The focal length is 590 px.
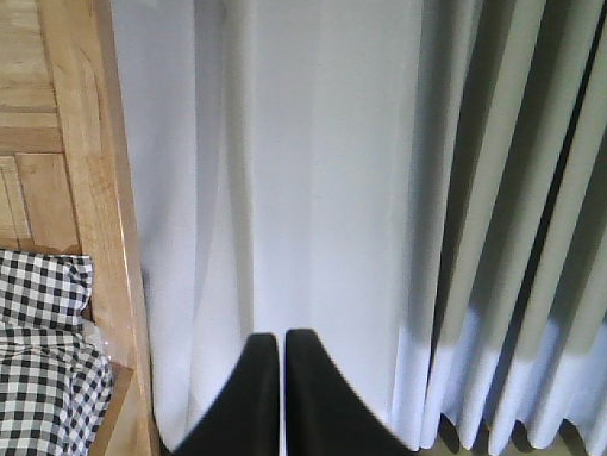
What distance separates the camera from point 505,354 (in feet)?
3.801

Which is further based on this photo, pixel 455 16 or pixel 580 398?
pixel 580 398

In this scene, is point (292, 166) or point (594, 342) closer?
point (292, 166)

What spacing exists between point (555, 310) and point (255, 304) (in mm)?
611

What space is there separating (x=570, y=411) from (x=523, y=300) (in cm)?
37.7

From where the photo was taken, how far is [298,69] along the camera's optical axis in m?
0.793

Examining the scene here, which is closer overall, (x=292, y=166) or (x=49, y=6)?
(x=49, y=6)

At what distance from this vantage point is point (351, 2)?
0.768 metres

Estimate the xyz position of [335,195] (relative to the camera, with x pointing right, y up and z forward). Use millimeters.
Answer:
(46, 47, 867)

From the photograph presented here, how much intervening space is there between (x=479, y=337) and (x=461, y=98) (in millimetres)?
492

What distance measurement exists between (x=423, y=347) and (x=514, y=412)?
0.846 feet

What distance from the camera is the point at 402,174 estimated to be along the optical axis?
84.9 cm

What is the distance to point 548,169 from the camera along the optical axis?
95.2cm

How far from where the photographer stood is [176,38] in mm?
806

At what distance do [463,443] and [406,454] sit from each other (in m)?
1.284

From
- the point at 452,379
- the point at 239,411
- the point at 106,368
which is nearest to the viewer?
the point at 239,411

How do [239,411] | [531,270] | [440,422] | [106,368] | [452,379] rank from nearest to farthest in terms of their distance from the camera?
[239,411] → [106,368] → [531,270] → [452,379] → [440,422]

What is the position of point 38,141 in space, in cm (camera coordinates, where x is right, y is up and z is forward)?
(-32.9, 10.8, 72.0)

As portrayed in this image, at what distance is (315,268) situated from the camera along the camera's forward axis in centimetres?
91.0

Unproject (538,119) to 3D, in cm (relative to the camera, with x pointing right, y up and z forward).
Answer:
(36.5, 16.9, 94.1)

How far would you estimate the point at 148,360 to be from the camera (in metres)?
0.929

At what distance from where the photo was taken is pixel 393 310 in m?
0.930

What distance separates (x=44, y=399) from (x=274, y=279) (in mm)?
357
